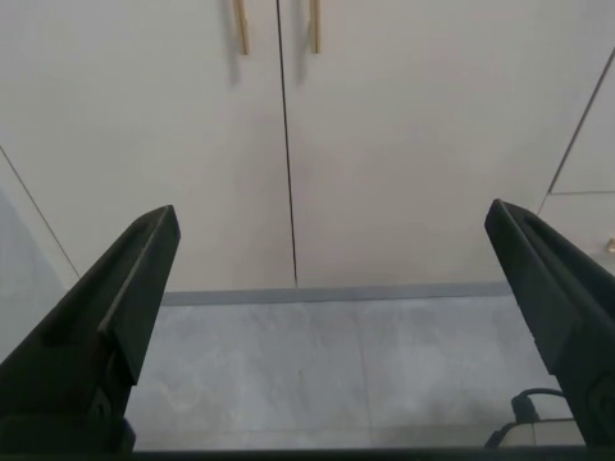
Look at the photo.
How far do you reckon the floor at column 318, row 365 is from the cabinet doors at column 278, row 128 in inches? 17.9 in.
So how far away from us is the floor at column 318, row 365 in this picture in inches? 30.8 in.
Find the distance between the cabinet doors at column 278, row 128 and the camera. Report lengths in inches. 22.0 in.
Is pixel column 303, row 211 located more distant from the camera compared to pixel column 297, row 338? No.
Find which of pixel column 108, row 200 and pixel column 320, row 269 lies farther from the camera. Pixel column 320, row 269.
What's the distance from my viewpoint to pixel column 174, row 69 in inches? 19.7 in.
how far away is pixel column 223, row 242 from the camera in this shot
Report lengths in inches. 27.6 in.
How far into the scene is pixel column 294, row 375, counting from the camera in inches? 30.2 in.
